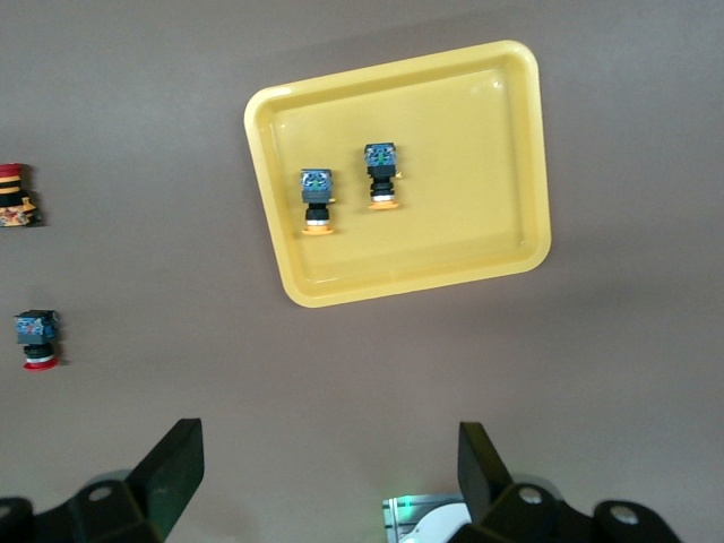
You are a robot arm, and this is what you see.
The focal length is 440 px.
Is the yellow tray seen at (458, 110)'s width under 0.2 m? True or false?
false
